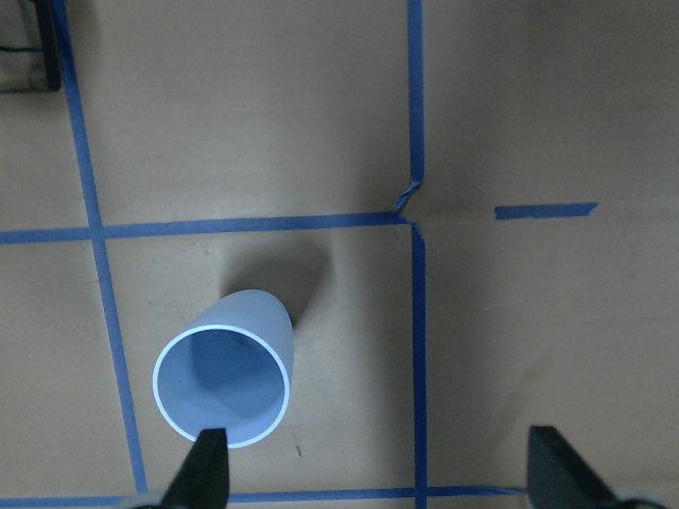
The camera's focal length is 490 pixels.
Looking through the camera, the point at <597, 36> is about 32 cm away.
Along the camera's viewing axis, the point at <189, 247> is 35 cm out.
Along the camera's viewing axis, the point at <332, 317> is 37 cm out.
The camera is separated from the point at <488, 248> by 35 cm.
